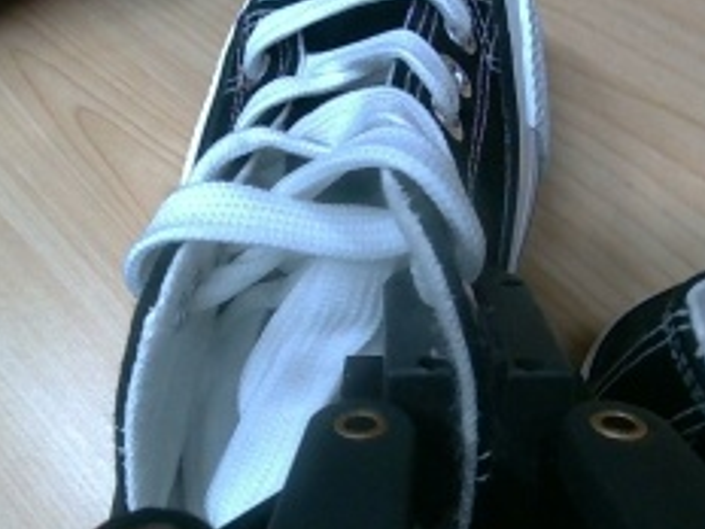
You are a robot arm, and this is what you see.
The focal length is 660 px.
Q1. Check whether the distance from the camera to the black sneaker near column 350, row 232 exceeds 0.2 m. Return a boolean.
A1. False

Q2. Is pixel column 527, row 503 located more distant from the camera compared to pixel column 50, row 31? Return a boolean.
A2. False

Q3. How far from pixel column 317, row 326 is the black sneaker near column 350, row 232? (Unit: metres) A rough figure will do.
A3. About 0.02 m

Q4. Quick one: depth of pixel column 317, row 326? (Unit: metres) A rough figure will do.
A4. About 0.12 m

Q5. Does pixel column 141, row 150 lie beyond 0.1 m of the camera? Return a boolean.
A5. True

